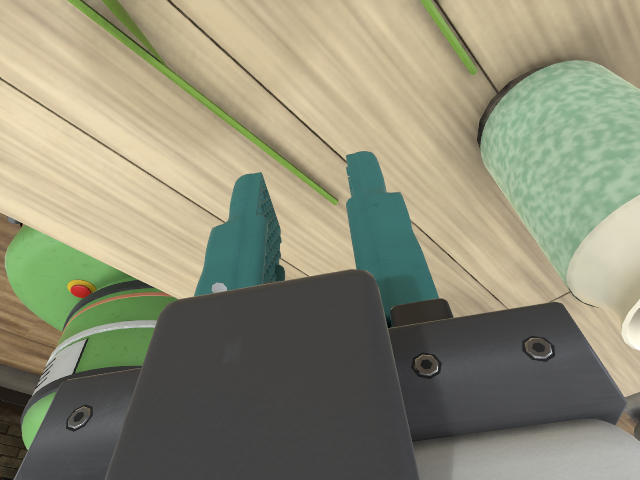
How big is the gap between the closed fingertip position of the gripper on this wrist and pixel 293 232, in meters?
0.27

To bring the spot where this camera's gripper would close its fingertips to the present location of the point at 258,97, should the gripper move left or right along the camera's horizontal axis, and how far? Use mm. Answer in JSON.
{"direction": "left", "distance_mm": 45}

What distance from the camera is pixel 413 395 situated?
64mm

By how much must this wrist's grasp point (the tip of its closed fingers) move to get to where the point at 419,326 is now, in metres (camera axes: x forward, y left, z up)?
(-0.084, -0.021, -0.033)

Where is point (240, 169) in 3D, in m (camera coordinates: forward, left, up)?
(0.369, 0.071, 0.063)

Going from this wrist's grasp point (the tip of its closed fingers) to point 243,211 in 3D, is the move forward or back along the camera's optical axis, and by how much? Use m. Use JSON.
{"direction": "back", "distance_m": 0.026}

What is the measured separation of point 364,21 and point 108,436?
30.1cm

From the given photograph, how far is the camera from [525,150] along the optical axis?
28.9cm

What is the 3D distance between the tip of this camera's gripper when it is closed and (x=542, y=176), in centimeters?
18.8

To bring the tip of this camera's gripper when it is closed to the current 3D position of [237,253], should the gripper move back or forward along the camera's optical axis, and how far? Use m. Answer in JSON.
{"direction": "back", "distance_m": 0.042}

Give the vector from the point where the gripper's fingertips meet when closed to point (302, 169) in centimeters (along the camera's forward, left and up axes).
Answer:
(21.6, 1.3, 4.6)

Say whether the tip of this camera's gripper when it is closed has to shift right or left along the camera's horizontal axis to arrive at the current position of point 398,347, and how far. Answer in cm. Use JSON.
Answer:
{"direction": "right", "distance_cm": 1.7}

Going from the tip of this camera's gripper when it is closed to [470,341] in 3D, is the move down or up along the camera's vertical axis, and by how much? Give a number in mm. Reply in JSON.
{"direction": "down", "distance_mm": 34}

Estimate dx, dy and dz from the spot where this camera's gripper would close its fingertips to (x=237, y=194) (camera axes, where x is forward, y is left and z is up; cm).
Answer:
(-1.8, 2.5, -0.2)

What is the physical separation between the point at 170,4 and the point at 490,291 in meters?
0.45

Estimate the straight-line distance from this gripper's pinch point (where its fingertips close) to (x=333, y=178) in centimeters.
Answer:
22.9

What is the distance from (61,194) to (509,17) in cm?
39.8

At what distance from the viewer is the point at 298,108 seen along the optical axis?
0.33 m

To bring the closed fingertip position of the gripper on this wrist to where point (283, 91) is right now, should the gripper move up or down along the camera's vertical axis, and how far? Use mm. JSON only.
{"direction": "up", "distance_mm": 99}

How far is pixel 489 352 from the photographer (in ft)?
0.22
